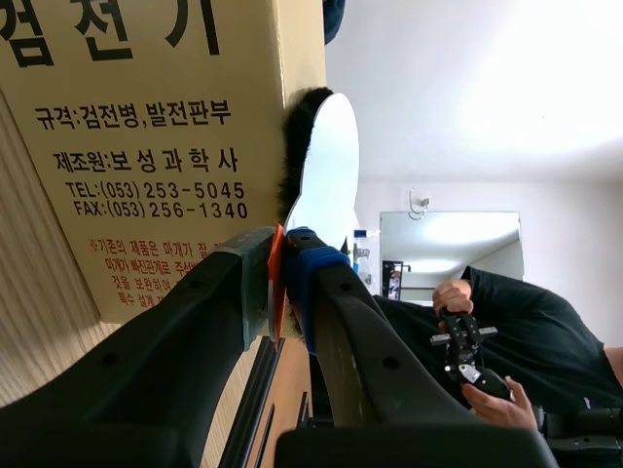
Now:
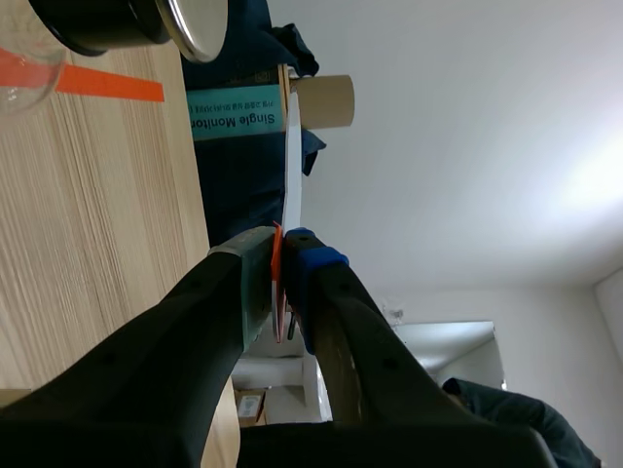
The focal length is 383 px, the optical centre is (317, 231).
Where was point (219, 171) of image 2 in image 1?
out of view
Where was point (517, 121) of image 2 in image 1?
out of view
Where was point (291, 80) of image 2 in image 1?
out of view
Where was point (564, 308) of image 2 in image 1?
[595, 204]
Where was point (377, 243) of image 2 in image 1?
[412, 120]
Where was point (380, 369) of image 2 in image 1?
on the gripper
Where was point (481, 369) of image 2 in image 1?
[500, 260]
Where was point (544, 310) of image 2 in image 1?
[574, 205]
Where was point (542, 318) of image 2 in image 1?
[571, 212]
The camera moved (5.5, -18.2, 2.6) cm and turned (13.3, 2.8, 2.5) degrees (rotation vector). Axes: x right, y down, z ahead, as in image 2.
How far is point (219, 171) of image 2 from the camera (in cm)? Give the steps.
Match in image 1: out of view, so can't triangulate
Depth by eye: about 53.9 cm
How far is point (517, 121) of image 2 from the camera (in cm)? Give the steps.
Match in image 1: out of view, so can't triangulate
Depth by eye: about 122.3 cm
